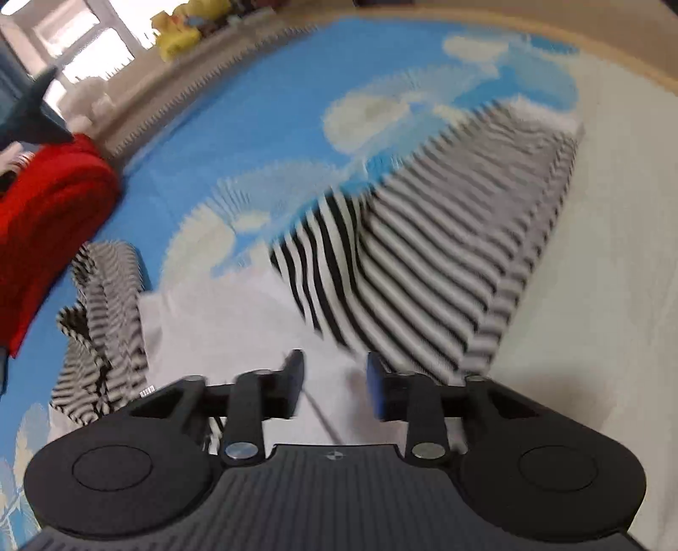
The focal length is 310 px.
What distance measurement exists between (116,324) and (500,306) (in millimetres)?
432

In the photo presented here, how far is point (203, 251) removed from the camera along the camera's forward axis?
1.228ft

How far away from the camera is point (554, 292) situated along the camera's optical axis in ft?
0.651

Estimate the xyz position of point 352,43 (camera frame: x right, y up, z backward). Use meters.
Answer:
(0.043, 0.579, -0.603)

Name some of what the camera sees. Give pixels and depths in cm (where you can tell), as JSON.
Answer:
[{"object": "crumpled sleeve", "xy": [101, 321], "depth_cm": 35.9}, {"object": "white panel", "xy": [237, 313], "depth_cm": 29.3}, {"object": "red cloth", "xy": [46, 237]}]

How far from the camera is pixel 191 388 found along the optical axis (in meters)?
0.082

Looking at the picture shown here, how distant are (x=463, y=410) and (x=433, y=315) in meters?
0.150

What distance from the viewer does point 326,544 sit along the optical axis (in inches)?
1.41

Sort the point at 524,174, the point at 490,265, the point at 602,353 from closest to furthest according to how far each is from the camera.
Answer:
the point at 602,353
the point at 490,265
the point at 524,174

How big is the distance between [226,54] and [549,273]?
1.230 meters

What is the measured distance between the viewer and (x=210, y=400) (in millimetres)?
84

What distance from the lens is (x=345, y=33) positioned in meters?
0.658

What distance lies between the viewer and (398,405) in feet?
0.304

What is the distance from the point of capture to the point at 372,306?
0.249 meters

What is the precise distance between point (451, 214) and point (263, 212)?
214mm

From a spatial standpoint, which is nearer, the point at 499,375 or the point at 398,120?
the point at 499,375

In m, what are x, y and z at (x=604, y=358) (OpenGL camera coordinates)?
(0.190, -0.052, -0.159)
